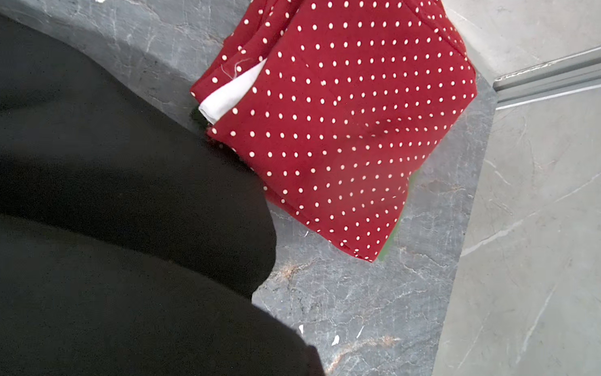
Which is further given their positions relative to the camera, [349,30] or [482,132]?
[482,132]

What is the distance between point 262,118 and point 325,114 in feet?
0.172

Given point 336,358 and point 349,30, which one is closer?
point 349,30

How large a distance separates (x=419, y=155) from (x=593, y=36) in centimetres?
31.2

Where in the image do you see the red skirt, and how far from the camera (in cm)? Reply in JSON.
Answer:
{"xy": [343, 99], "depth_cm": 21.2}

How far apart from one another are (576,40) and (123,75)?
0.515 meters

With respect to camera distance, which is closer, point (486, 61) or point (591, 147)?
point (591, 147)

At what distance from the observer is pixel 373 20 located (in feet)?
0.699

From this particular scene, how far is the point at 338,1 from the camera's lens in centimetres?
19.9

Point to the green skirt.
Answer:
(385, 250)

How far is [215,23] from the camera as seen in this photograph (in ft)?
0.709

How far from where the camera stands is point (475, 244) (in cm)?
43.3

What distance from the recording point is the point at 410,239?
13.12 inches

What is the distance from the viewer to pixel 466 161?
0.391 m

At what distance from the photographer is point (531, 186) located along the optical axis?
15.79 inches

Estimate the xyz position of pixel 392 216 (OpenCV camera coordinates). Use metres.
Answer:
(0.084, 0.025, 0.249)

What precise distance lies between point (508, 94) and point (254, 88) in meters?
0.467

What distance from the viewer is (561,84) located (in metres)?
0.401

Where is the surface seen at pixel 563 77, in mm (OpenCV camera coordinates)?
(372, -144, 397)
